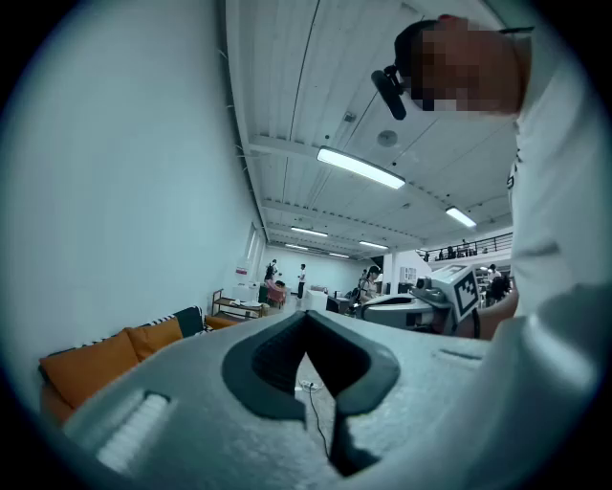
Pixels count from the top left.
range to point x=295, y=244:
548 centimetres
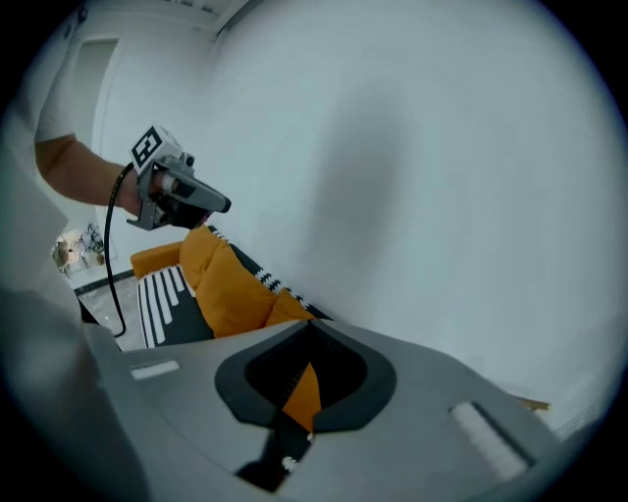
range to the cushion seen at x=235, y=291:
58 centimetres
